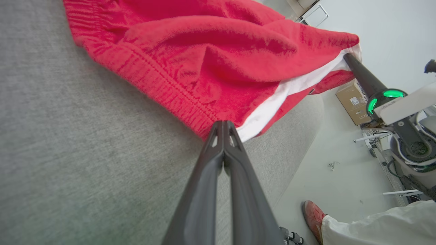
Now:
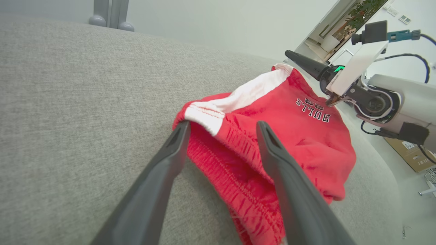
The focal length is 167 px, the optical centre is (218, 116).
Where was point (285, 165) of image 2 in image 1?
on the gripper
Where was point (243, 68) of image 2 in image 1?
out of view
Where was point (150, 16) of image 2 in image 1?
out of view
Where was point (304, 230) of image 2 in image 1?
on the gripper
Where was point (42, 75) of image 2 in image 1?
out of view
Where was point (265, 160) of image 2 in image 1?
on the gripper
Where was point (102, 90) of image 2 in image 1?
out of view
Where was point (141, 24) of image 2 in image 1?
out of view
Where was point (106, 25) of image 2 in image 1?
out of view
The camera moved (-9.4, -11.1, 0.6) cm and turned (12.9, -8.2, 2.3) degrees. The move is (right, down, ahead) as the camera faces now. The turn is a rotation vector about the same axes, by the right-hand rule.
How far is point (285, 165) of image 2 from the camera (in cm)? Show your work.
Match in image 1: it moves with the camera, so can't triangulate
Depth: about 7.4 cm
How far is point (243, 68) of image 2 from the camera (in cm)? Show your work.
Match in image 1: out of view, so can't triangulate
Depth: about 30.8 cm
